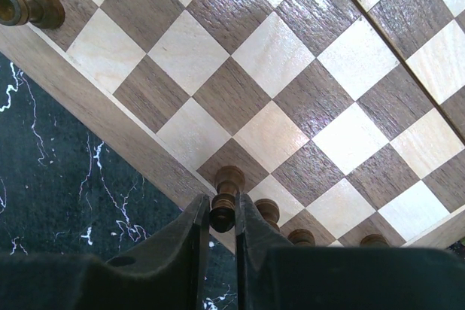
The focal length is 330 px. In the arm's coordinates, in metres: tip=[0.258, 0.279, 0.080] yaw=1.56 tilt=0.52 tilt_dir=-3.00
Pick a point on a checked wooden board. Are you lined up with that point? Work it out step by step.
Checked wooden board: at (217, 72)
Where the gripper would land: (221, 198)
Error right in the image ≈ -0.006 m
Error up in the image ≈ 0.053 m
Image right, in the arm's axes = (cos(yaw), sin(yaw)) = (cos(1.56), sin(1.56)) = (0.011, 1.000)
Image up, in the arm's axes = (-sin(yaw), cos(yaw)) = (-1.000, 0.011)
Move = error right × image right + error up × image up = -0.006 × (0.011, 1.000) + 0.053 × (-1.000, 0.011) = (-0.053, -0.005) m
New position = tip + move = (0.258, 0.279) + (-0.053, -0.005) = (0.205, 0.274) m
Length of the move = √((-0.053)² + (-0.005)²) = 0.053 m
Lined up (within 0.02 m)? 0.053 ≥ 0.02, so no
